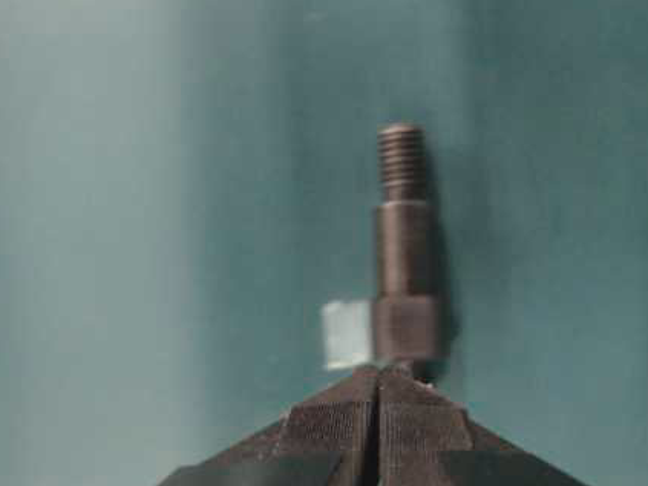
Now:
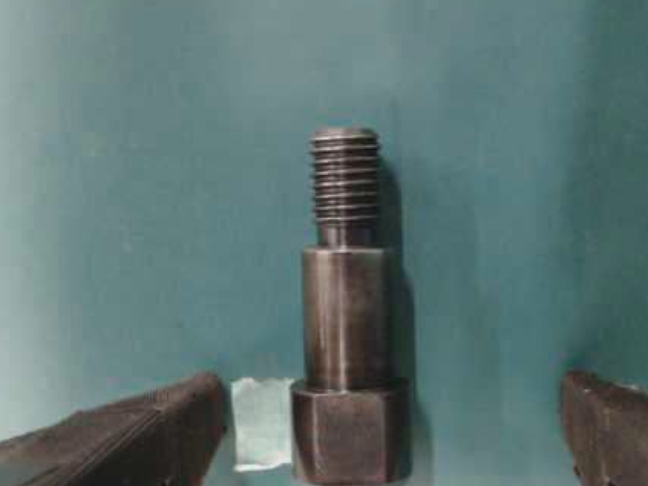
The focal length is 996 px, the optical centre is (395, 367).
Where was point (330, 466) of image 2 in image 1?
[395, 347]
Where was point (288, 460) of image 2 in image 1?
[364, 356]
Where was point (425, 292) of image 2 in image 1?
[456, 236]
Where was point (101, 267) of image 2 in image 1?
[237, 225]
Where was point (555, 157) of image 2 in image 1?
[541, 141]
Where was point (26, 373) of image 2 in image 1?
[185, 299]
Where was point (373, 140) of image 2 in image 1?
[419, 131]
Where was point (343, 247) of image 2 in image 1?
[401, 200]
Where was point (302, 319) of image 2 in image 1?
[372, 257]
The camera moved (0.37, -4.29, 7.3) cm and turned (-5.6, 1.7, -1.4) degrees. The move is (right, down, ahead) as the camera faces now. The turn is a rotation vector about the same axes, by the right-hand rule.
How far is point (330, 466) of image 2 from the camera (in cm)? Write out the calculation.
Match in image 1: (395, 347)
Lens distortion: small
Without the rotation = (395, 347) rotated by (5.6, -1.7, 1.4) degrees = (367, 249)
Disparity in y = 249 - 466 = -217 px
Pixels from centre = 249 - 367 = -118 px
Depth = (focal length × move down - pixels from centre × move ahead) / disparity = (996 × (-4.29) - (-118) × 7.3) / (-217) = (-4272.84 - (-861.4)) / (-217) = -3411.44 / (-217) = 15.7 cm
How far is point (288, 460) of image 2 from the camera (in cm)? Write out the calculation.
Match in image 1: (364, 356)
Lens distortion: small
Without the rotation = (364, 356) rotated by (5.6, -1.7, 1.4) degrees = (336, 257)
Disparity in y = 257 - 460 = -203 px
Pixels from centre = 257 - 367 = -110 px
Depth = (focal length × move down - pixels from centre × move ahead) / disparity = (996 × (-4.29) - (-110) × 7.3) / (-203) = (-4272.84 - (-803)) / (-203) = -3469.84 / (-203) = 17.1 cm
